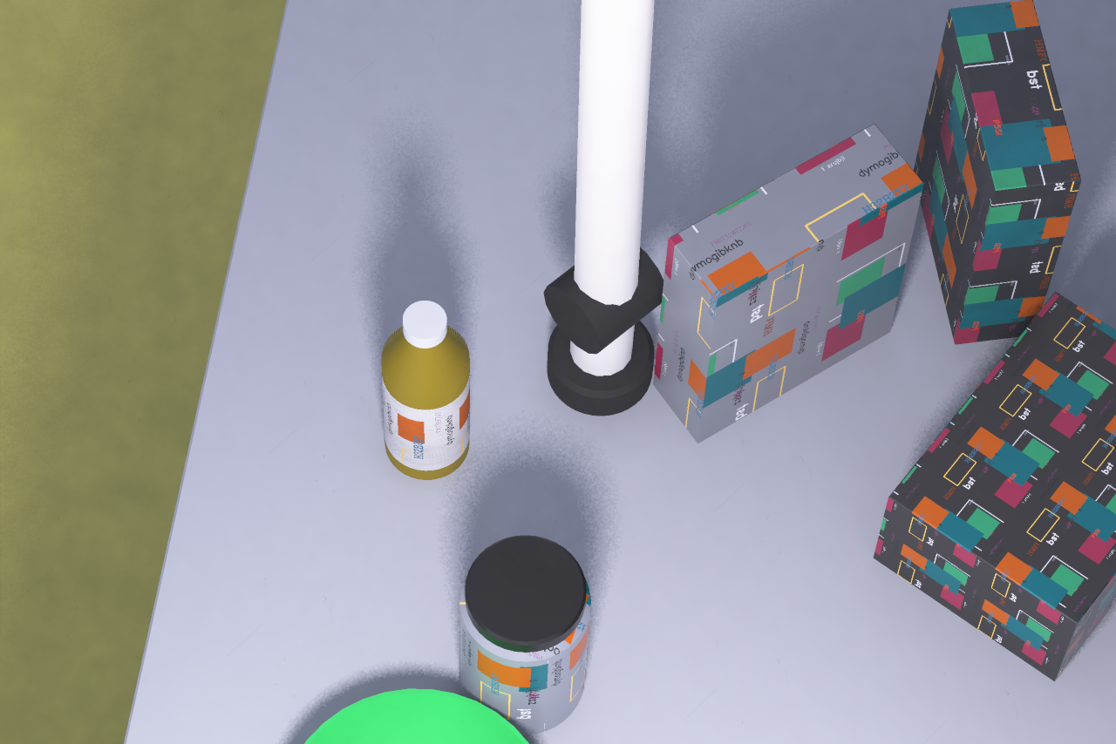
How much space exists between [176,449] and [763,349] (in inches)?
37.37

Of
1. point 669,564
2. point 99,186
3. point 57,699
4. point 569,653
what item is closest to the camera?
point 569,653

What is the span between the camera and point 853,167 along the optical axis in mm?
2283

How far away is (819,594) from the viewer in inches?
92.83

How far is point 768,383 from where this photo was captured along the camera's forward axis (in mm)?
2401

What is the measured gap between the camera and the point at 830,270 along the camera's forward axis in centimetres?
230.3

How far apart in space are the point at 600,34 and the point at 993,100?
1.265ft

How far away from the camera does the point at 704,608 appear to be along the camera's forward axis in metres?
2.35

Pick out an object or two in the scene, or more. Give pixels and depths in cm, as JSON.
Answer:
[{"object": "jar", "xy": [525, 632], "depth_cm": 217.2}]

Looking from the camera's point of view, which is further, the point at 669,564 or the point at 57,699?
the point at 57,699

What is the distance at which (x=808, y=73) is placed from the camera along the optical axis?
2571 mm

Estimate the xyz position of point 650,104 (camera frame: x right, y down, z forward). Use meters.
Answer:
(0.071, -0.205, 2.553)

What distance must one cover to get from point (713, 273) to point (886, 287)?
0.647 ft

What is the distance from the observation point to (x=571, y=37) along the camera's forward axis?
258.2 centimetres

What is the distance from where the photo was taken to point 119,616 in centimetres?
306.0

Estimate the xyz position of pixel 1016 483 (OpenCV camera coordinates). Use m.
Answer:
(0.316, 0.077, 2.294)

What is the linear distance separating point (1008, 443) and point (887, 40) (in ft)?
1.38

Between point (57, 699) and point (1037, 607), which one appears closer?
point (1037, 607)
